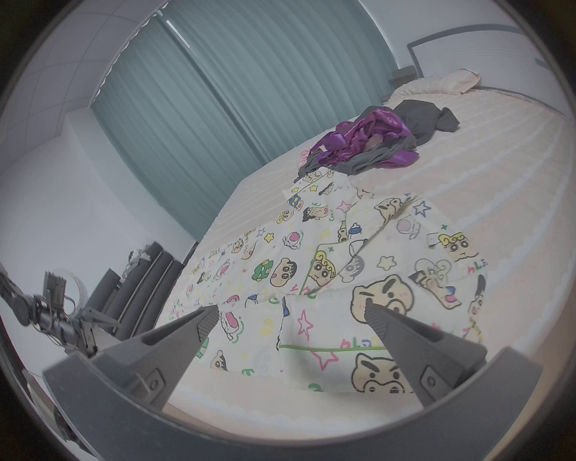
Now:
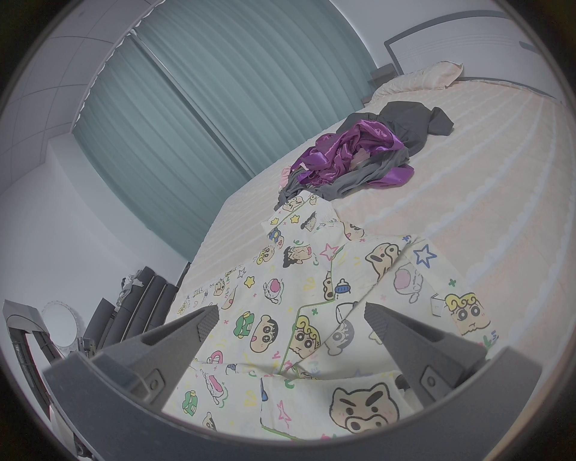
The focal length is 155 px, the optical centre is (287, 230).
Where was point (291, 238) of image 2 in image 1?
[310, 201]
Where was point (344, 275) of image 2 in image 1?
[356, 220]
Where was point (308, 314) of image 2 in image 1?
[325, 250]
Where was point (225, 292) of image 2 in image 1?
[243, 249]
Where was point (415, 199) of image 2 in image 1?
[417, 175]
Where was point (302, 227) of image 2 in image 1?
[320, 193]
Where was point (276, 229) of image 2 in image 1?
[296, 195]
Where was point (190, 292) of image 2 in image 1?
[206, 254]
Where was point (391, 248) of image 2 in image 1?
[395, 201]
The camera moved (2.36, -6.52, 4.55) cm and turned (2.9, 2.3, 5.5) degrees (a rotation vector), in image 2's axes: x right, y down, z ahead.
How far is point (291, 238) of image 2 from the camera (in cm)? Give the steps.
Match in image 1: (310, 201)
Lens distortion: small
With the camera's turn undone = (310, 201) rotated by (-2.9, -2.3, -5.5) degrees = (301, 207)
Disparity in y = 207 − 238 = -31 px
Pixels from centre = 207 − 230 = -23 px
Depth = (focal length × move down − pixels from centre × move ahead) ÷ disparity = (155 × (-6.52) − (-23) × 4.55) ÷ (-31) = (-1010.6 − (-104.65)) ÷ (-31) = -905.95 ÷ (-31) = 29.2 cm
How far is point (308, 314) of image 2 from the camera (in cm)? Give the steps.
Match in image 1: (325, 250)
Lens distortion: too large to triangulate
Depth ≈ 17.0 cm
